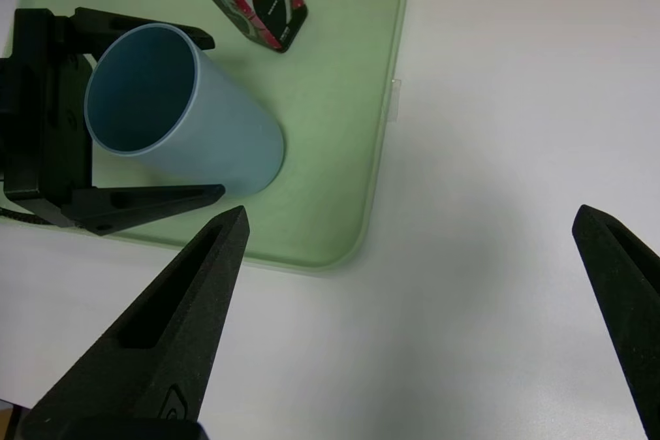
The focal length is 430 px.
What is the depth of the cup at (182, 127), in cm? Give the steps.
Actual size ~ 6.4 cm
Endpoints: (166, 172), (209, 58)
Size in pixels = sqrt((209 - 166)**2 + (172 - 58)**2) = 122 px
Distance = focal length * actual size / size in pixels = 430 * 6.4 / 122 = 22.6 cm
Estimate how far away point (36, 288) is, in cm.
35.3
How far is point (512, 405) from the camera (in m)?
0.24
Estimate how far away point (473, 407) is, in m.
0.25
